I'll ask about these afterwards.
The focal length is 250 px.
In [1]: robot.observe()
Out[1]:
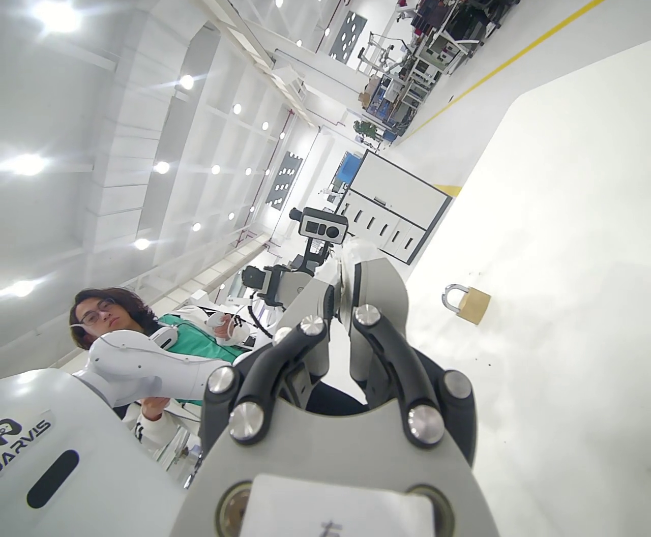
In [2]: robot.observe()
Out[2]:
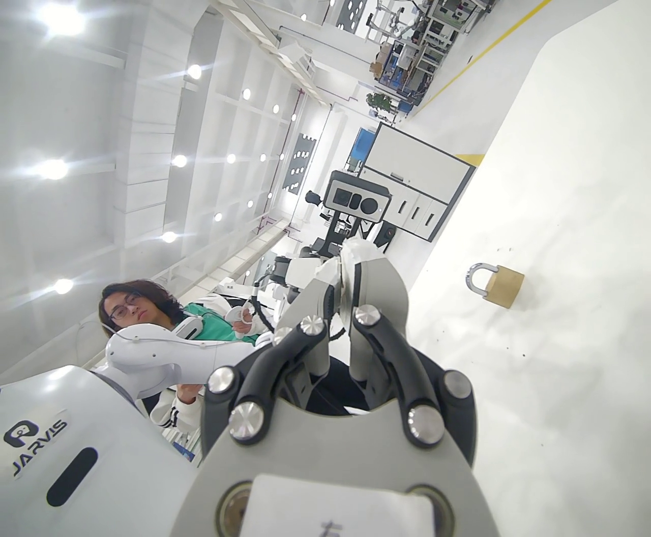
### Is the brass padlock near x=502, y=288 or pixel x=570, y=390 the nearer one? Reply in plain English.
In the depth comparison of the brass padlock near x=502, y=288 and pixel x=570, y=390, the closer one is pixel x=570, y=390.

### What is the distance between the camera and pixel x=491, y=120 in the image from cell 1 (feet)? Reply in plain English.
The depth at pixel x=491, y=120 in the image from cell 1 is 6.8 feet.

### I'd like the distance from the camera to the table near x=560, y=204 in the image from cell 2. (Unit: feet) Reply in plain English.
Seen from the camera, the table near x=560, y=204 in the image from cell 2 lies at a depth of 0.9 feet.

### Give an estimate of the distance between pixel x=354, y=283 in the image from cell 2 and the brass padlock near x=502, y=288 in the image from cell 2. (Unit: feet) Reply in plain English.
The direct distance between pixel x=354, y=283 in the image from cell 2 and the brass padlock near x=502, y=288 in the image from cell 2 works out to 0.9 feet.

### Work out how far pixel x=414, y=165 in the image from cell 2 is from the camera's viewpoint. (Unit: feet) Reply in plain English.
As far as I can tell, pixel x=414, y=165 in the image from cell 2 is 6.6 feet from the camera.

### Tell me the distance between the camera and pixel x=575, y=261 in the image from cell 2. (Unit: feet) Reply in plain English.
The camera sees pixel x=575, y=261 in the image from cell 2 at a depth of 0.7 feet.

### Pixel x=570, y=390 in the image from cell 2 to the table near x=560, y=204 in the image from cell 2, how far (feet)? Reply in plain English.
A string stretched from pixel x=570, y=390 in the image from cell 2 to the table near x=560, y=204 in the image from cell 2 would measure 0.7 feet.

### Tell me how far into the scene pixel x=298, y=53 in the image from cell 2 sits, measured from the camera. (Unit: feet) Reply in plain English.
The depth at pixel x=298, y=53 in the image from cell 2 is 14.8 feet.

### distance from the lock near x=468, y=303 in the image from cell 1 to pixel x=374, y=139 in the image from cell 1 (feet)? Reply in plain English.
Measured point to point, the lock near x=468, y=303 in the image from cell 1 and pixel x=374, y=139 in the image from cell 1 are 20.7 feet apart.

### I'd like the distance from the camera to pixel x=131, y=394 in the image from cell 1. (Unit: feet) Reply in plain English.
Pixel x=131, y=394 in the image from cell 1 lies at roughly 1.5 feet from the camera.

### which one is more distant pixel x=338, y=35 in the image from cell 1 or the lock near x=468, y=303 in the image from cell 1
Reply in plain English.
Checking pixel x=338, y=35 in the image from cell 1 against the lock near x=468, y=303 in the image from cell 1, the farther from the camera turns out to be pixel x=338, y=35 in the image from cell 1.

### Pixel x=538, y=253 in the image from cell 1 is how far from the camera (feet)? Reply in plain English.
The picture puts pixel x=538, y=253 in the image from cell 1 at a depth of 0.9 feet.

